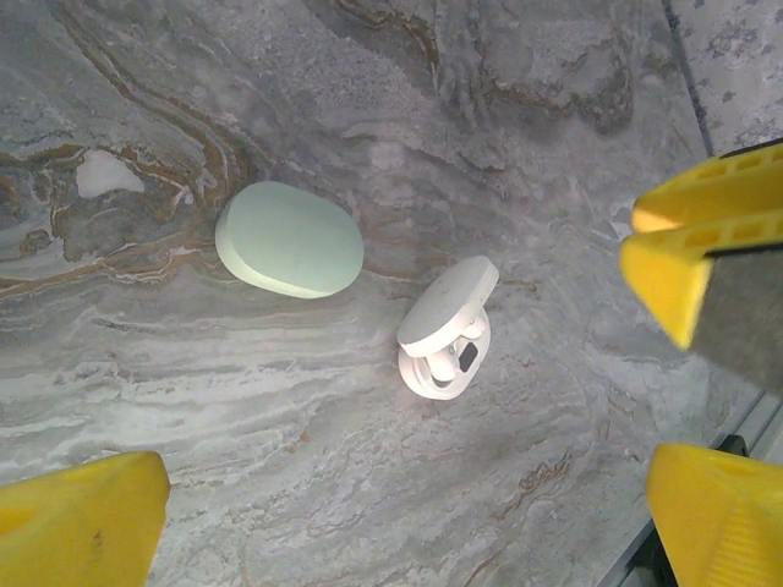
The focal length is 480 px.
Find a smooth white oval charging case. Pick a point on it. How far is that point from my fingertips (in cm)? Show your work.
Where the fingertips would meet: at (404, 474), depth ≈ 9.3 cm
Smooth white oval charging case: at (444, 335), depth ≈ 19.5 cm
Forward = object depth − fingertip depth = 19.5 − 9.3 = 10.2 cm
Right of the fingertips ≈ 1.8 cm
Down from the fingertips ≈ -1.8 cm
Straight-line distance = √(forward² + right² + down²) = √(10.2² + 1.8² + (-1.8)²) = 10.5 cm
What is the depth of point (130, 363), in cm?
17.0
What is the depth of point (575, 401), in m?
0.317
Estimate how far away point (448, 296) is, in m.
0.208
